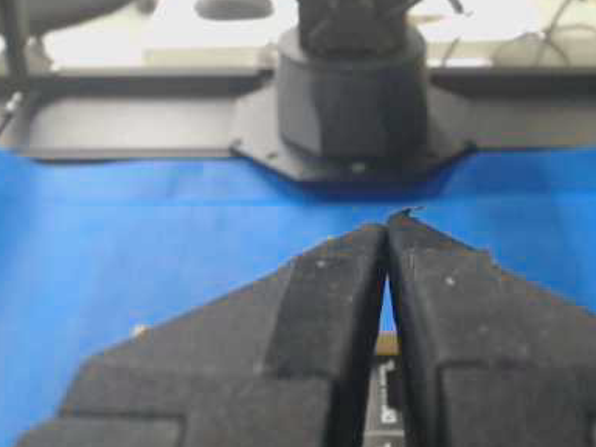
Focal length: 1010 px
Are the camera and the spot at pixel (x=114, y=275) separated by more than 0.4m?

Yes

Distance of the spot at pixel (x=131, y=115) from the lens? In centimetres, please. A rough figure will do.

Maybe 93cm.

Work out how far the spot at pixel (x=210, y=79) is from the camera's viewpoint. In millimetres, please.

Close to 972mm.

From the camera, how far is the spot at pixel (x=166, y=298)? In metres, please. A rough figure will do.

It's roughly 0.67m from the lens.

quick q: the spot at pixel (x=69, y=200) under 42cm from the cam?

No

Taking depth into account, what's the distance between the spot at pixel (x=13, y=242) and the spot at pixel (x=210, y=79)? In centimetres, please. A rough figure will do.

Somewhere around 30cm.

